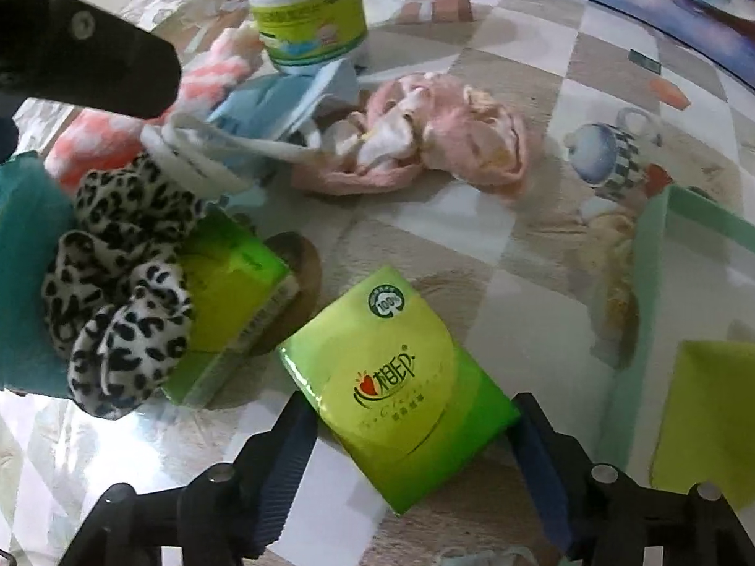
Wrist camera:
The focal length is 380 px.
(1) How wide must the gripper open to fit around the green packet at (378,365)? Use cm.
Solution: 4.3
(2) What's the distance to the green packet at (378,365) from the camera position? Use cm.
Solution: 10.6
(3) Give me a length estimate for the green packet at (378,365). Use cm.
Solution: 6.1
